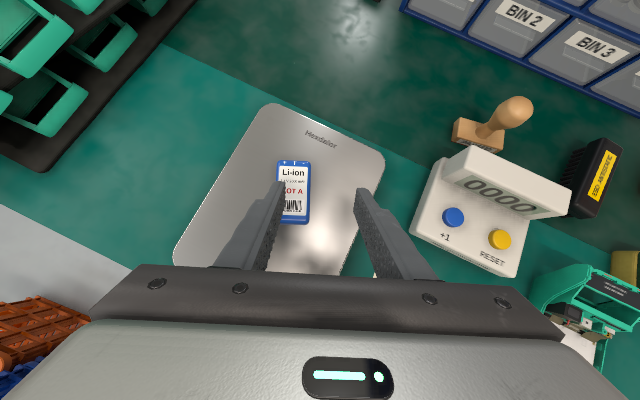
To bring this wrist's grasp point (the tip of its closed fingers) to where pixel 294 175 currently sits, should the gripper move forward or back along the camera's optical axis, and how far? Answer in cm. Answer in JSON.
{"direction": "forward", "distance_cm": 3.7}

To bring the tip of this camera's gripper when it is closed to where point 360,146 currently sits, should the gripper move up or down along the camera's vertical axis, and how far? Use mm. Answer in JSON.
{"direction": "up", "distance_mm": 62}

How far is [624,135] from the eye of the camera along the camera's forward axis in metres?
0.332

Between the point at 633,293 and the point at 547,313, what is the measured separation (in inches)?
2.90

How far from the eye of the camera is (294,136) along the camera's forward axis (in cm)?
27.6

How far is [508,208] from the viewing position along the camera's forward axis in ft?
0.839

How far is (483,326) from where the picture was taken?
64mm

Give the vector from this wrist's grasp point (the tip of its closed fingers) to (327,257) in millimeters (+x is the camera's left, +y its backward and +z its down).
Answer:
(-8, -40, 65)

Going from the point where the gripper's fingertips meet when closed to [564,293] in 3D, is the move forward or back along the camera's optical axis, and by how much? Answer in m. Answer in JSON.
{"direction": "forward", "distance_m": 0.034}

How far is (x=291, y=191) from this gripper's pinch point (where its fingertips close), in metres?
0.046

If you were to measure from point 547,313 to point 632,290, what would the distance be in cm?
7.3

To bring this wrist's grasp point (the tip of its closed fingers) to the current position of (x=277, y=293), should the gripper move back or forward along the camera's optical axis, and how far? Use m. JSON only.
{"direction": "back", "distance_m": 0.140}

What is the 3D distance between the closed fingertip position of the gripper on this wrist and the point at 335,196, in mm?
58

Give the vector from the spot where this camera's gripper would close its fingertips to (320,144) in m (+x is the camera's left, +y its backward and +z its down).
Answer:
(0.000, -0.068, -0.064)

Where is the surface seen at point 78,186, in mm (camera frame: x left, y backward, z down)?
(277, -263, -15)

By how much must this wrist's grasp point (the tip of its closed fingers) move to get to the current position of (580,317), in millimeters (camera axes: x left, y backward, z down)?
(-265, -26, 123)

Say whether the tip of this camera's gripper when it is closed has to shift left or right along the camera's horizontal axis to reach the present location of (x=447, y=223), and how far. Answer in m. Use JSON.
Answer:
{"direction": "right", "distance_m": 0.139}

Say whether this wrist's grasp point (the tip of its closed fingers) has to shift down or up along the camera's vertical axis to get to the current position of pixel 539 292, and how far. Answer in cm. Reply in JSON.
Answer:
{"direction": "down", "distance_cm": 10.8}

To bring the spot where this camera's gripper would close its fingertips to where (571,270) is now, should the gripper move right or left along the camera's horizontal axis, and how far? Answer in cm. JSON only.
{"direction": "right", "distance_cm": 26.4}

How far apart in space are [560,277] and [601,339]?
0.085 metres
